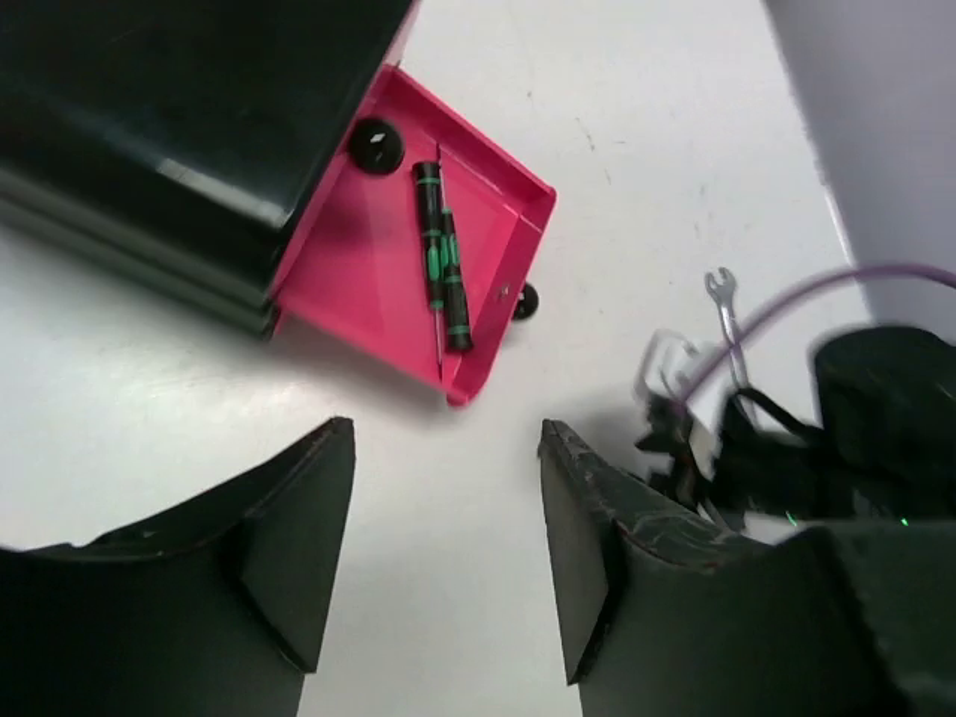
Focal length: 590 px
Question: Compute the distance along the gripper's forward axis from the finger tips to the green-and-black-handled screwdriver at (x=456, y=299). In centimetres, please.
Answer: 20.0

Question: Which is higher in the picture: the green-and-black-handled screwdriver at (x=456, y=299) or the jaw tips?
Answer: the green-and-black-handled screwdriver at (x=456, y=299)

